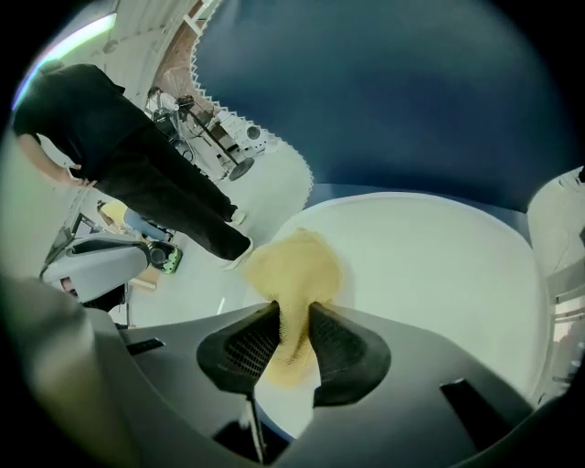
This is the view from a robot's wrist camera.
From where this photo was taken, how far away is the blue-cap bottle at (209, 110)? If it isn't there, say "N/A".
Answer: N/A
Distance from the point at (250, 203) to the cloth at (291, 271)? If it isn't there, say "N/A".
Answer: 45.8 inches.
